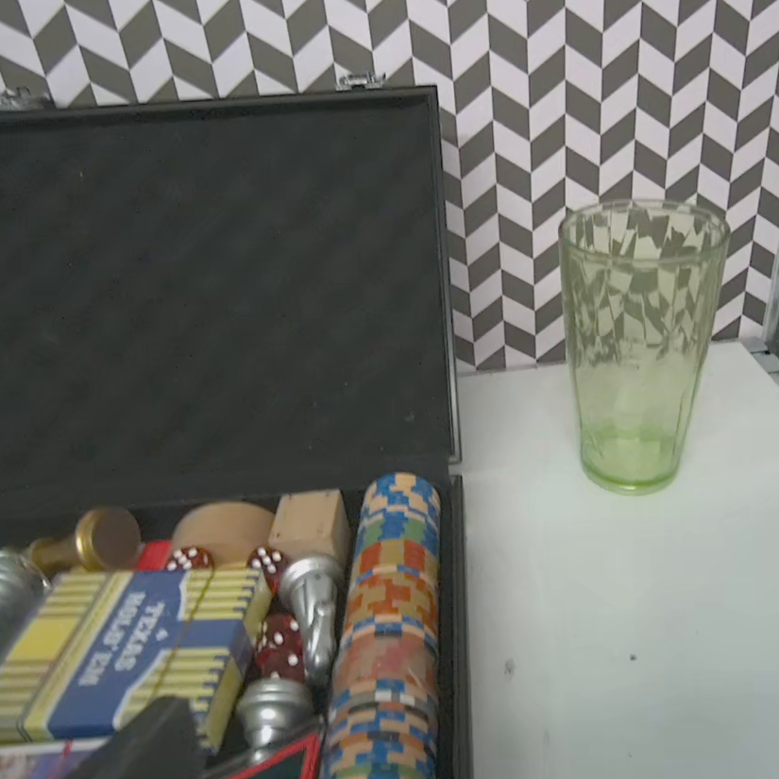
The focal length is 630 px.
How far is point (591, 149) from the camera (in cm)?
44.2
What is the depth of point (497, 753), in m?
0.24
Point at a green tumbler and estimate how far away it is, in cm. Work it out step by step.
Pixel: (640, 350)
Edge pixels: (567, 347), (706, 347)
Apparent size = 706 − 567 = 139 px
True size ≈ 7.0 cm
Depth = focal length × true size ÷ apparent size = 630 × 7.0 ÷ 139 = 31.7 cm
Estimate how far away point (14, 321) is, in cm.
34.8
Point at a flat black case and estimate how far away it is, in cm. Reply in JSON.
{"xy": [173, 292], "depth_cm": 35.1}
